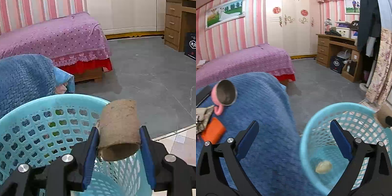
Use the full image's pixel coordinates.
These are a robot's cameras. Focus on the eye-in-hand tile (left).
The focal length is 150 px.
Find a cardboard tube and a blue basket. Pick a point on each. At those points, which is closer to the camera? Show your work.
Cardboard tube: at (119, 133), depth: about 10.8 cm
Blue basket: at (3, 150), depth: about 18.5 cm
Depths: 10.8 < 18.5
Closer: cardboard tube
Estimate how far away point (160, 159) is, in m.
0.08
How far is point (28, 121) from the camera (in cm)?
23.1
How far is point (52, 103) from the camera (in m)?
0.24
